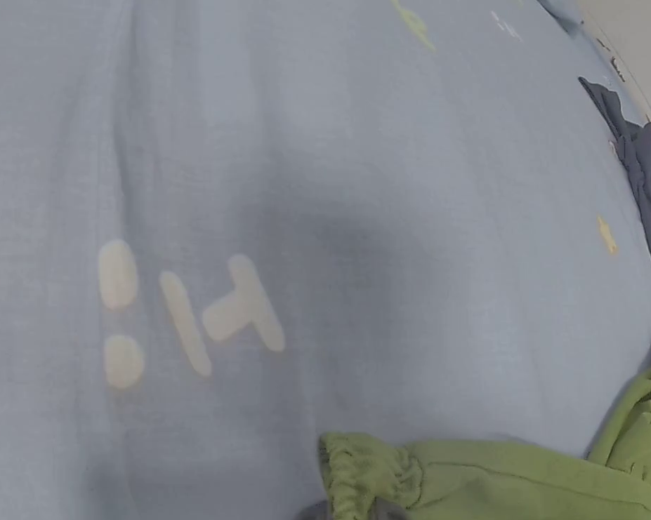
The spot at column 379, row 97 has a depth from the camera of 15.7cm.
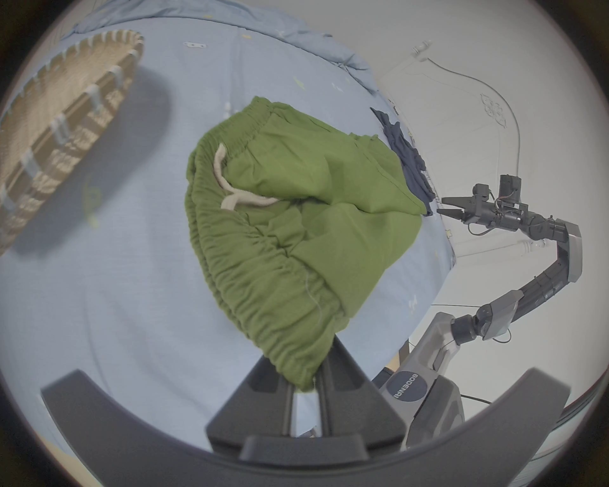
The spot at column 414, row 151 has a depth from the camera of 58.7cm.
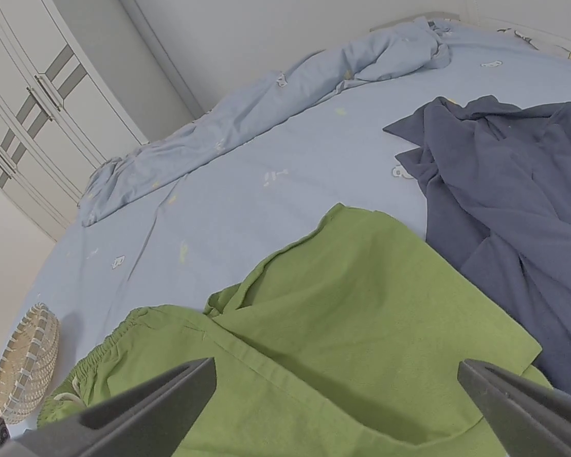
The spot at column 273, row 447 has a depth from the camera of 16.1cm.
